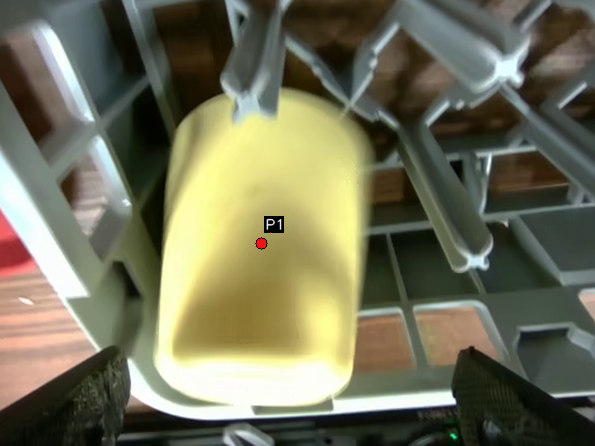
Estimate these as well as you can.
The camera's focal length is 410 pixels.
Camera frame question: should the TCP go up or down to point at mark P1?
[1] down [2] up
[2] up
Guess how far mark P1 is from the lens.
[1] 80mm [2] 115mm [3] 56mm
[2] 115mm
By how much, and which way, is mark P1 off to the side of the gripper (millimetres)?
8mm left.
